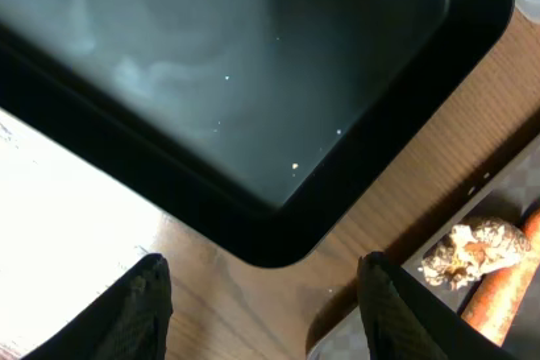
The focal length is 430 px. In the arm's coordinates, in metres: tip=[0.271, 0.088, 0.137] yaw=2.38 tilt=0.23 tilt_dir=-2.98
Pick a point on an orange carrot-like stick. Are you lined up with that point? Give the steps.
Orange carrot-like stick: pixel (491, 309)
Going straight down, the gripper lands at: (226, 113)
Error right in the image ≈ 0.167 m
Error up in the image ≈ -0.128 m
Image right, in the arm's axes = (cos(yaw), sin(yaw)) = (cos(2.38), sin(2.38)) = (-0.724, 0.690)
Image up, in the arm's axes = (-sin(yaw), cos(yaw)) = (-0.690, -0.724)
Move = error right × image right + error up × image up = 0.167 × (-0.724, 0.690) + (-0.128) × (-0.690, -0.724) = (-0.033, 0.208) m
Goal = tip + move = (0.271, 0.088) + (-0.033, 0.208) = (0.238, 0.296) m
Distance to move = √((-0.033)² + 0.208²) = 0.211 m
Lined up (within 0.02 m)? 0.211 ≥ 0.02, so no
